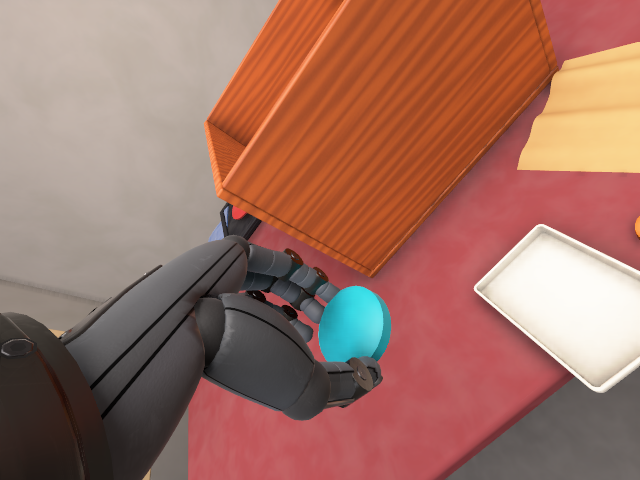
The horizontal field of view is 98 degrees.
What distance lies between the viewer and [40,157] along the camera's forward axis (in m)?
1.601

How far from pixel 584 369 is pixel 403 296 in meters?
0.199

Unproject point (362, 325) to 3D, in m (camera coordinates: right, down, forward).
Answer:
(0.021, 0.043, 0.140)

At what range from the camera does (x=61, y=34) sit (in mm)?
1383

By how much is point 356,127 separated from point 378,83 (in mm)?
48

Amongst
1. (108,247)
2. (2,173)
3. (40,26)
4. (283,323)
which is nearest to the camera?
(283,323)

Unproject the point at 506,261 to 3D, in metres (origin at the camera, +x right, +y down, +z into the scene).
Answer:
(0.210, 0.024, 0.316)

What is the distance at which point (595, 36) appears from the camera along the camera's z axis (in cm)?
36.1

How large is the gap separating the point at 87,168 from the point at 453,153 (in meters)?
2.098

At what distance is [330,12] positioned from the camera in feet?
1.844

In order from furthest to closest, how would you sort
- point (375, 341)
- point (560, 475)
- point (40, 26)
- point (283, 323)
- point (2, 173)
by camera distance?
point (2, 173) → point (40, 26) → point (560, 475) → point (375, 341) → point (283, 323)

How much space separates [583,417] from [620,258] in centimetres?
77.5

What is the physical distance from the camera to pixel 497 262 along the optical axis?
1.106ft

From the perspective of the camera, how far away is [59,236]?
1.846 metres

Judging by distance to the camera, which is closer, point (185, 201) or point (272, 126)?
point (272, 126)

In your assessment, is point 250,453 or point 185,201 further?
point 185,201

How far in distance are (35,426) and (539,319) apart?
0.363 metres

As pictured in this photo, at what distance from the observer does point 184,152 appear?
1.852 metres

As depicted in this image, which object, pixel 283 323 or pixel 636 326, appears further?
pixel 636 326

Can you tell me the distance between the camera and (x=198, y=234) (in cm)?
218.7

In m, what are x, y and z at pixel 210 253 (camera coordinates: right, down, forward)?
(-0.038, 0.005, 0.096)

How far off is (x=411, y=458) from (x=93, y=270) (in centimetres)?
245.7

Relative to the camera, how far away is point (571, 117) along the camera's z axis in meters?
0.331
